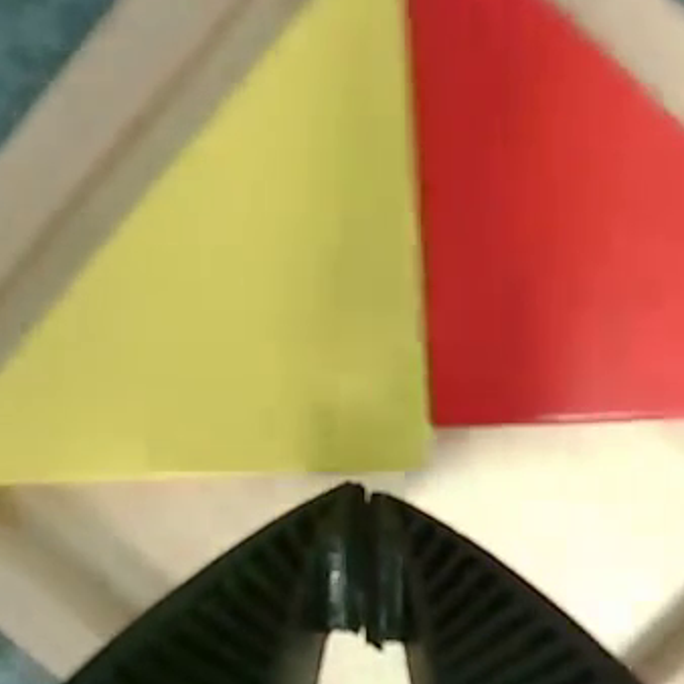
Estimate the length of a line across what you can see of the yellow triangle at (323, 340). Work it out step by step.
True size ≈ 4.6 cm
Edges: (148, 193), (428, 428)
Size in pixels = √((428 − 148)² + (428 − 193)²) = 366 px
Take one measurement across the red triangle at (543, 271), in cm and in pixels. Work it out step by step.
True size ≈ 4.4 cm
Edges: (431, 389), (682, 128)
Size in pixels = √((682 − 431)² + (389 − 128)²) = 362 px
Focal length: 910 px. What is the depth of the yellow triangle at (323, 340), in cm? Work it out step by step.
Distance from the camera = focal length × true size / size in pixels = 910 × 4.6 / 366 = 11.4 cm
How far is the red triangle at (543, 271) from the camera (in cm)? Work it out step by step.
Distance from the camera = focal length × true size / size in pixels = 910 × 4.4 / 362 = 11.1 cm
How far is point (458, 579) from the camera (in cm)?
10.4
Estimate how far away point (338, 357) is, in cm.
11.5
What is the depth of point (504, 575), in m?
0.104
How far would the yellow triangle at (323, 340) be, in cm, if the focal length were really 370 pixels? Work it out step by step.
Distance from the camera = focal length × true size / size in pixels = 370 × 4.6 / 366 = 4.7 cm
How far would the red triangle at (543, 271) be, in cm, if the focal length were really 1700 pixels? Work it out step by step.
Distance from the camera = focal length × true size / size in pixels = 1700 × 4.4 / 362 = 20.7 cm
